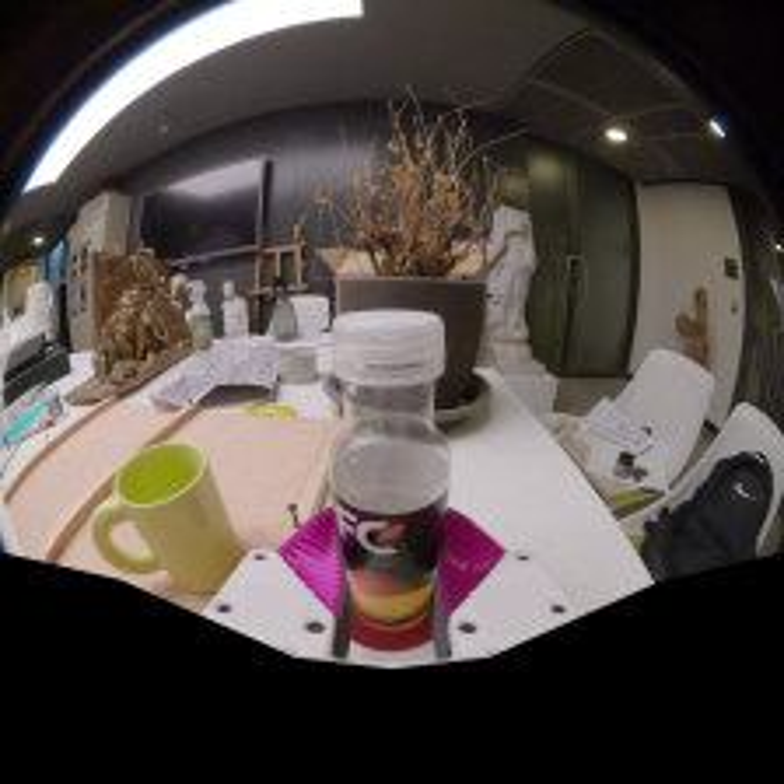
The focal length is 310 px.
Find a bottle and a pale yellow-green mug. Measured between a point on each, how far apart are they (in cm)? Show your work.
Bottle: pixel (390, 460), depth ≈ 9.8 cm
Pale yellow-green mug: pixel (190, 540), depth ≈ 14.3 cm
Offset in the image plane ≈ 14.6 cm
Depth offset = 14.3 - 9.8 = 4.5 cm
Straight-line distance = √(offset in the image plane² + depth offset²) = √(14.6² + 4.5²) = 15.3 cm
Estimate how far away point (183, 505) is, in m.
0.138
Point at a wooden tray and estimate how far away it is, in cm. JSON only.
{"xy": [264, 467], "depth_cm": 32.5}
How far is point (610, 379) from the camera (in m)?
3.074
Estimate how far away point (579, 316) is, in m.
2.801
